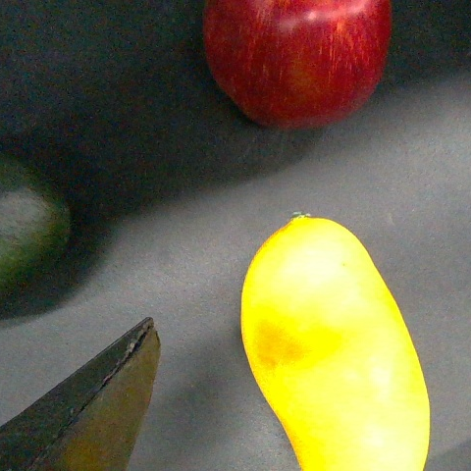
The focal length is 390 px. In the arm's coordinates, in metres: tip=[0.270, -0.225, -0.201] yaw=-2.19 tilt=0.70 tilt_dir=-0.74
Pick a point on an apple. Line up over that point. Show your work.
Apple: at (298, 50)
Spot straight below the gripper: (294, 323)
Error right in the picture ≈ -0.002 m
Error up in the picture ≈ 0.086 m
Picture right, in the arm's axes = (cos(yaw), sin(yaw)) = (cos(-2.19), sin(-2.19)) = (-0.580, -0.814)
Picture up, in the arm's axes = (-sin(yaw), cos(yaw)) = (0.814, -0.580)
Move = error right × picture right + error up × picture up = -0.002 × (-0.580, -0.814) + 0.086 × (0.814, -0.580) = (0.071, -0.048) m
Target = tip + move = (0.270, -0.225) + (0.071, -0.048) = (0.341, -0.273) m
Distance to move = √(0.071² + (-0.048)²) = 0.086 m
Already lined up (within 0.02 m)? 0.086 ≥ 0.02, so no
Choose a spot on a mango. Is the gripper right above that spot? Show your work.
Mango: at (333, 325)
Spot straight below the gripper: (294, 323)
Error right in the picture ≈ 0.012 m
Error up in the picture ≈ 0.000 m
Picture right, in the arm's axes = (cos(yaw), sin(yaw)) = (cos(-2.19), sin(-2.19)) = (-0.580, -0.814)
Picture up, in the arm's axes = (-sin(yaw), cos(yaw)) = (0.814, -0.580)
Move = error right × picture right + error up × picture up = 0.012 × (-0.580, -0.814) + 0.000 × (0.814, -0.580) = (-0.007, -0.010) m
Target = tip + move = (0.270, -0.225) + (-0.007, -0.010) = (0.263, -0.235) m
Distance to move = √((-0.007)² + (-0.010)²) = 0.012 m
Lined up (within 0.02 m)? 0.012 < 0.02, so yes
